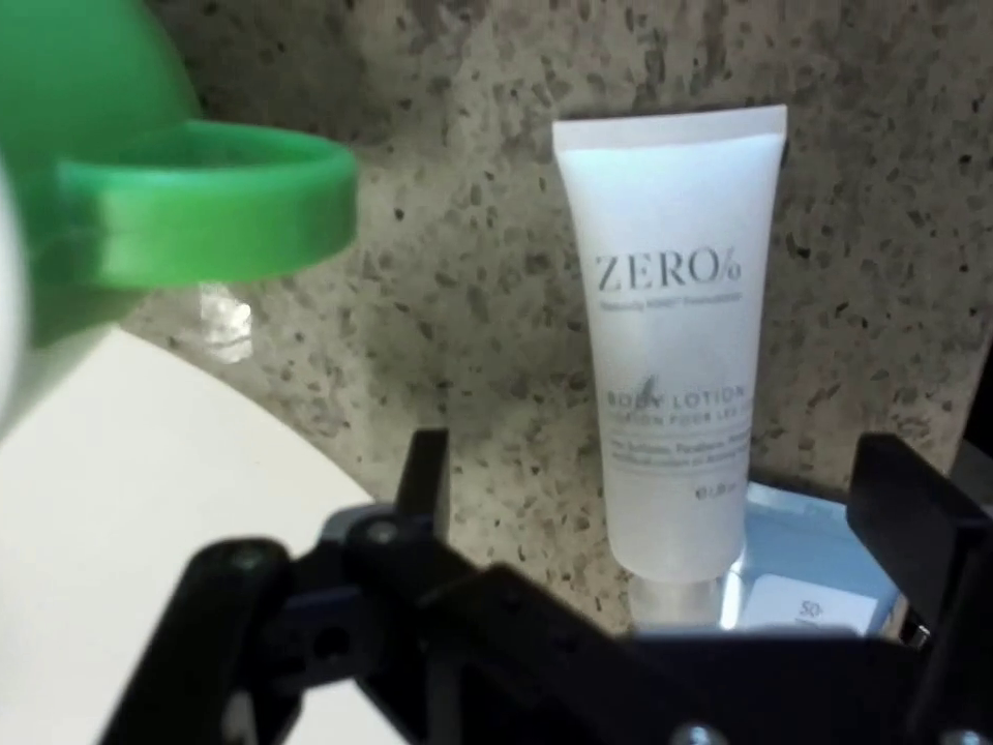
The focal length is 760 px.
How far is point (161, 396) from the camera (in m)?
0.168
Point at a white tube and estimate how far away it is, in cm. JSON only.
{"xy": [671, 177], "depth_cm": 14.7}
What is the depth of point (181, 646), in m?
0.090
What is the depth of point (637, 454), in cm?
16.1
